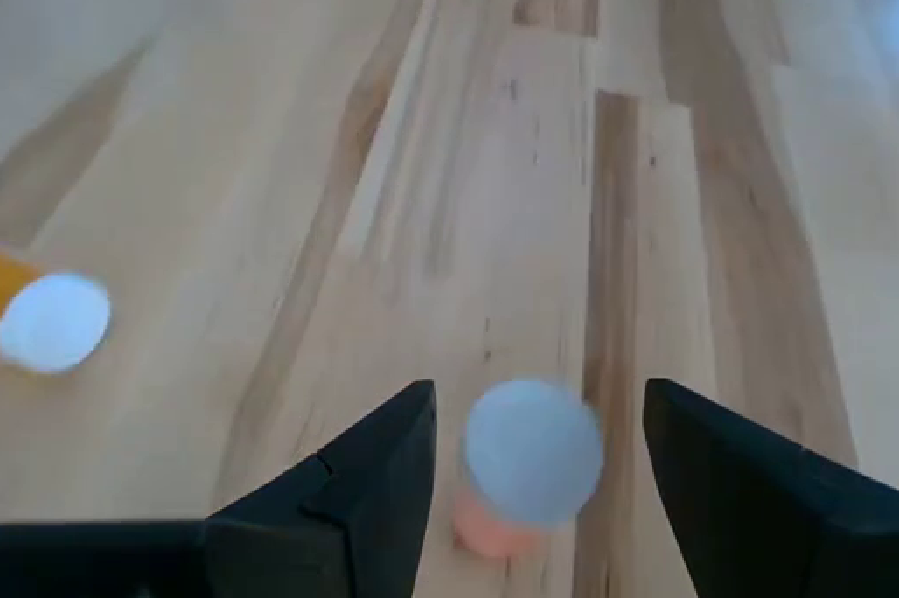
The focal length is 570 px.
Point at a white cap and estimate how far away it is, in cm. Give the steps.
Location: (51, 329)
Edge pixels: (27, 367), (82, 276)
Size in the image = sqrt((82 - 27)^2 + (367 - 276)^2) = 106 px
Real size: about 2.7 cm
Distance = focal length * real size / size in the image = 570 * 2.7 / 106 = 14.5 cm
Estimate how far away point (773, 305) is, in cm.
20.3
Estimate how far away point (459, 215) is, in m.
0.207
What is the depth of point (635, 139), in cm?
24.1
